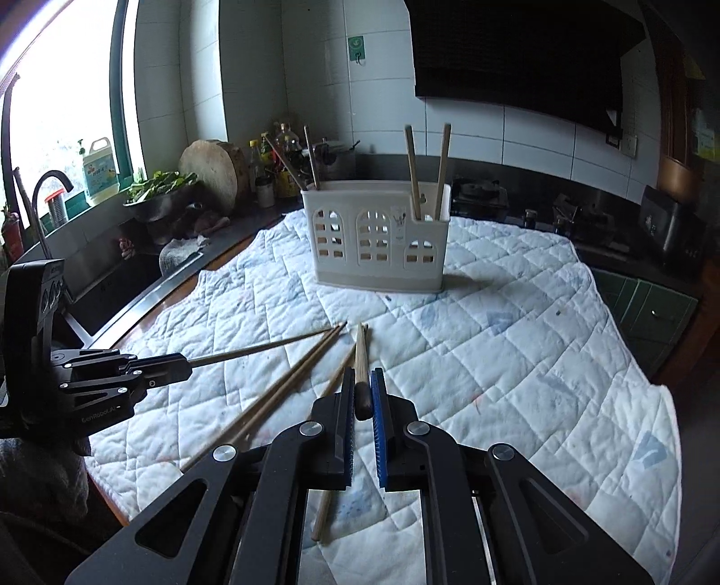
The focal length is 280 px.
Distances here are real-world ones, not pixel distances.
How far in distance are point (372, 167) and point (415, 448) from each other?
123.0 cm

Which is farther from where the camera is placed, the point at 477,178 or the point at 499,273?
the point at 477,178

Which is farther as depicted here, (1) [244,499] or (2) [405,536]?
(2) [405,536]

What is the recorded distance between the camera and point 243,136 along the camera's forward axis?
874 mm

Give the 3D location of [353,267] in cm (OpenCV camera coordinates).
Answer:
(-0.7, -5.5, 38.4)

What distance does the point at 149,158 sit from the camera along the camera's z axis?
2.379 feet

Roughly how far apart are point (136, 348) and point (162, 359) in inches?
8.91

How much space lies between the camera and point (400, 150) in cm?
105.7

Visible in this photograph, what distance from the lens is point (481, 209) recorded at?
0.782 m

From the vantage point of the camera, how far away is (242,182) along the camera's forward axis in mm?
757

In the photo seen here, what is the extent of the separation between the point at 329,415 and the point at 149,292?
2.001ft

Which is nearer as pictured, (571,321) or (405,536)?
(405,536)

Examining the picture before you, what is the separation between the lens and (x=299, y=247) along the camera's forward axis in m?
0.536

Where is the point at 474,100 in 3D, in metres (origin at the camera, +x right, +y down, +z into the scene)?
(0.443, -0.788, 0.775)

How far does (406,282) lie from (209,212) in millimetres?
790

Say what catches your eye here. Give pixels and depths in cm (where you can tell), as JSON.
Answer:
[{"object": "steel sink", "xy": [112, 279]}, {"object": "round chopping board", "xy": [211, 173], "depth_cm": 74.5}]

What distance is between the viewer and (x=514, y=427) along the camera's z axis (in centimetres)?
20.7

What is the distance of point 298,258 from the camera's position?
496mm
